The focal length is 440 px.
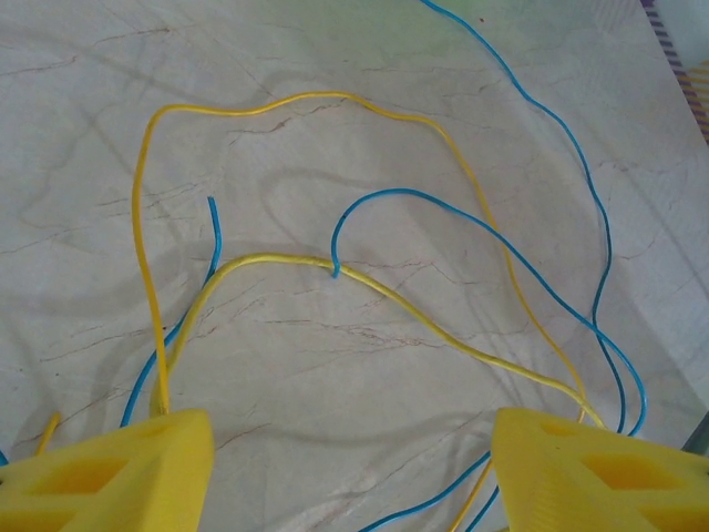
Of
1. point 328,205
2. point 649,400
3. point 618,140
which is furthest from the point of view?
point 618,140

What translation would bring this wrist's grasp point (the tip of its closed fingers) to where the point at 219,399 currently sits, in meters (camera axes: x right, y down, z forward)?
(-0.042, 0.007, 0.046)

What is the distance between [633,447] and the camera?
0.235 ft

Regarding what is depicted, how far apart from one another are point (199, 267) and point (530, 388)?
6.40 inches

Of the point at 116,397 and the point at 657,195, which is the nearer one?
the point at 116,397

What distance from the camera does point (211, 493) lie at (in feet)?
0.427

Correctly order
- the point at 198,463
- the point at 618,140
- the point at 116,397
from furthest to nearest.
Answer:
the point at 618,140
the point at 116,397
the point at 198,463

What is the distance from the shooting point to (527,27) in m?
0.302

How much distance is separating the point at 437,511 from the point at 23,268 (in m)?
0.163

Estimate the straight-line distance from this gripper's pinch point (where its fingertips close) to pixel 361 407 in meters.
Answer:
0.072

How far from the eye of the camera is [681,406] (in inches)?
10.78

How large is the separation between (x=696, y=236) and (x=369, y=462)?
1.147ft

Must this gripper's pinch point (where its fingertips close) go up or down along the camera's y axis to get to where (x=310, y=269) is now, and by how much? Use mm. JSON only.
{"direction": "up", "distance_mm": 34}

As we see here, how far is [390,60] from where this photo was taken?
220mm

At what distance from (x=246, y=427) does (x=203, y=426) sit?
0.176 ft

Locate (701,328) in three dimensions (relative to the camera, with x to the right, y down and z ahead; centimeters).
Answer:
(25.8, 4.5, 31.4)

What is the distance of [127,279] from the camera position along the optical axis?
134 mm

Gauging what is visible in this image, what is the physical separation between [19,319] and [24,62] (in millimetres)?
81

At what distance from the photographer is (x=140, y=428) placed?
0.267 feet

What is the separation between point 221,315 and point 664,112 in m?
0.433

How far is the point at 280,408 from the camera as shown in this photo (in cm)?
14.7

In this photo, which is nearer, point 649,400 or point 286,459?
point 286,459

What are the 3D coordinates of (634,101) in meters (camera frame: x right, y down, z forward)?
(0.239, -0.139, 0.359)

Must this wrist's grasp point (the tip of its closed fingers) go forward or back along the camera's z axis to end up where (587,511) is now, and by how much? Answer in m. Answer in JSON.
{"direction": "back", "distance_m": 0.033}

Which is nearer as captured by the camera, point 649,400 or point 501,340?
point 501,340

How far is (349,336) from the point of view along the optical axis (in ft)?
0.550

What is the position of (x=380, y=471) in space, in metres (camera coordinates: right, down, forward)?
(0.012, 0.075, 0.159)
